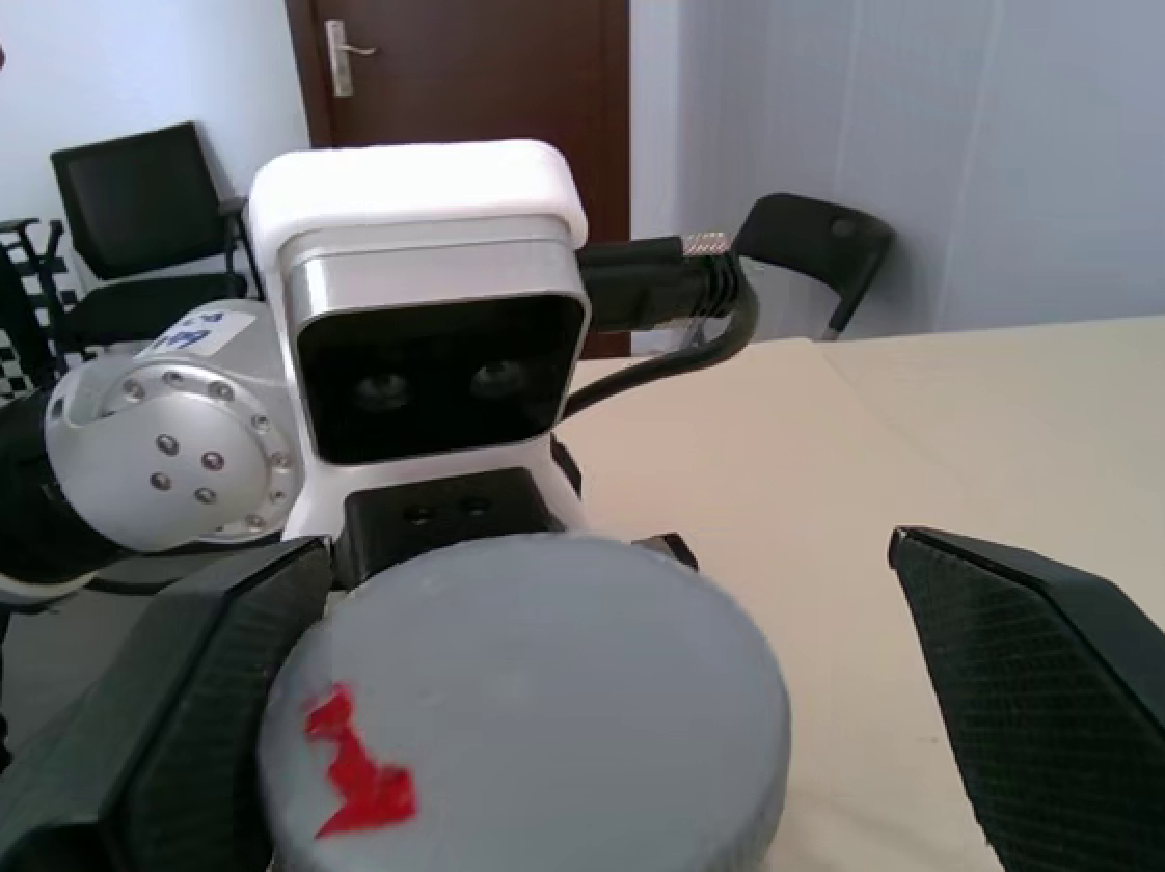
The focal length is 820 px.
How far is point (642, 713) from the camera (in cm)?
7.3
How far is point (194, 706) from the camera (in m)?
0.062
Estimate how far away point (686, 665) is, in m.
0.077
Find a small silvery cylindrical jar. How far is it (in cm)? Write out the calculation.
Position in the image: (530, 808)
Edges: (260, 766), (786, 766)
Apparent span = 786 − 260 = 526 px
Real span ≈ 4.6 cm
Distance = focal length × real span / apparent span = 820 × 4.6 / 526 = 7.2 cm
